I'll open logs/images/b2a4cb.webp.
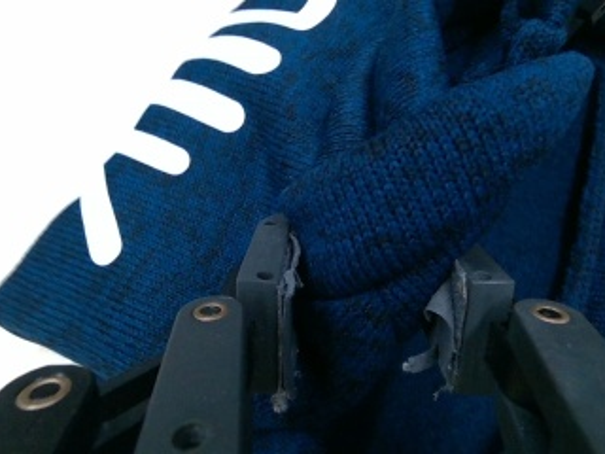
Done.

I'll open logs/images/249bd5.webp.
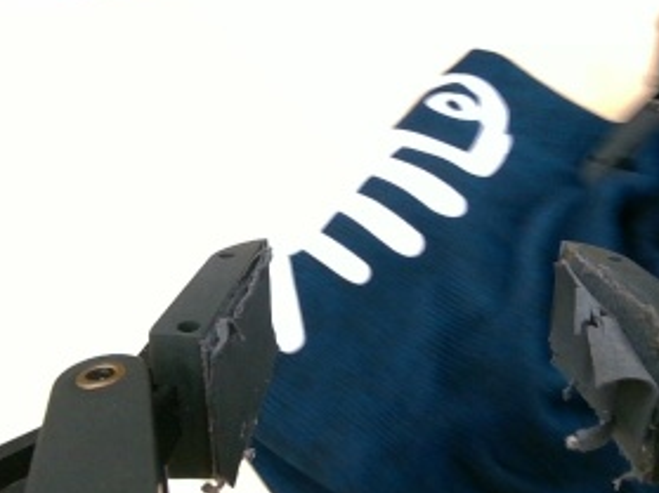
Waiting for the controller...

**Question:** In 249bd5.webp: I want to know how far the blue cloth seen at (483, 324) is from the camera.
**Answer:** 6.7 in

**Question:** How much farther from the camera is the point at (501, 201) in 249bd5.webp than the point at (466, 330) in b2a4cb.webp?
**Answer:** 4.8 in

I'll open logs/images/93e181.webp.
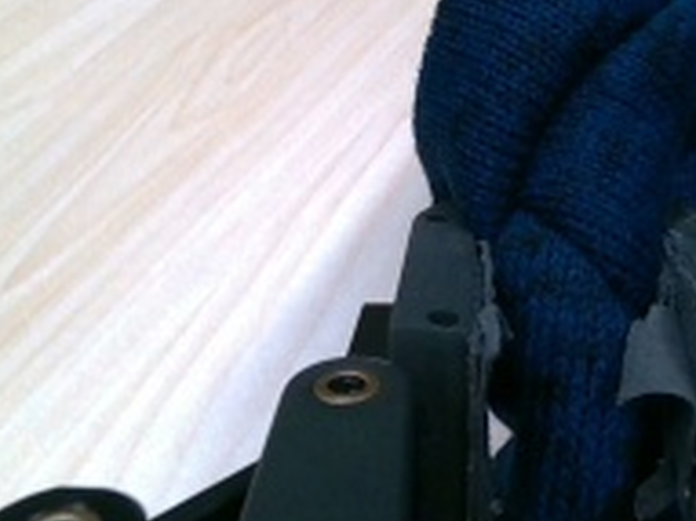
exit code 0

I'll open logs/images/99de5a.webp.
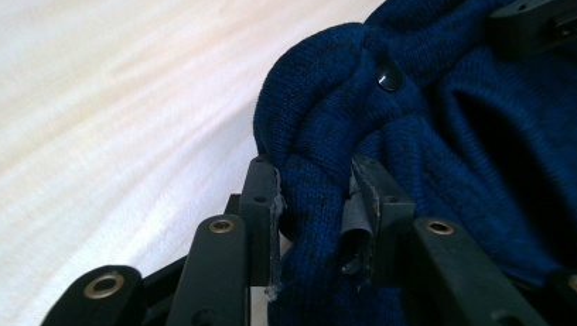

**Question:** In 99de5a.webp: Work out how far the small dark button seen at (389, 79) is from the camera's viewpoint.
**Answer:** 4.0 in

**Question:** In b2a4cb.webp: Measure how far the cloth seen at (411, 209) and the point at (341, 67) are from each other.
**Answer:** 3.8 in

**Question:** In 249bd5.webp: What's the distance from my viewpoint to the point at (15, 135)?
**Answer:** 11.5 in

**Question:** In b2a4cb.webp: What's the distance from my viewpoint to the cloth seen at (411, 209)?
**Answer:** 3.1 in

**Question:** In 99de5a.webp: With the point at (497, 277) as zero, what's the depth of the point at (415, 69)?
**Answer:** 2.2 in

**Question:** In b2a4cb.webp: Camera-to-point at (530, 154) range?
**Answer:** 3.0 in

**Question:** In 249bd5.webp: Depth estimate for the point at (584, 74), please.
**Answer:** 11.0 in

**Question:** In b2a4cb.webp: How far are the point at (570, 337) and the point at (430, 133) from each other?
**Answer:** 1.7 in

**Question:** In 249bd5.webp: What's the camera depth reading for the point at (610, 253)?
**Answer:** 3.7 in

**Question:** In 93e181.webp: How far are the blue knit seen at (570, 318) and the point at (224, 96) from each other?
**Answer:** 9.2 in

